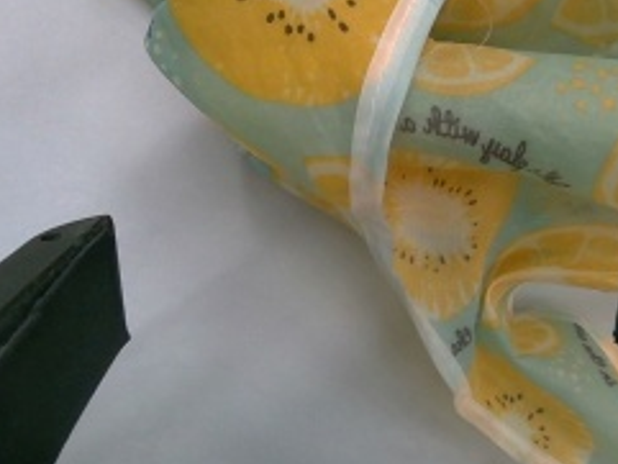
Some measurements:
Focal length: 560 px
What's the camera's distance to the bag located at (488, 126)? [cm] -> It's roughly 10.6 cm from the lens.
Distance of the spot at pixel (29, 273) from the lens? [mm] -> It's about 74 mm away.
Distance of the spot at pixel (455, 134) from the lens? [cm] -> Depth: 10.9 cm.
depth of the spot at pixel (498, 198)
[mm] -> 140 mm from the camera.
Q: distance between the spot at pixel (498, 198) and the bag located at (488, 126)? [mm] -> Around 38 mm.
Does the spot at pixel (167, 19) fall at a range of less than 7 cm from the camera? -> no
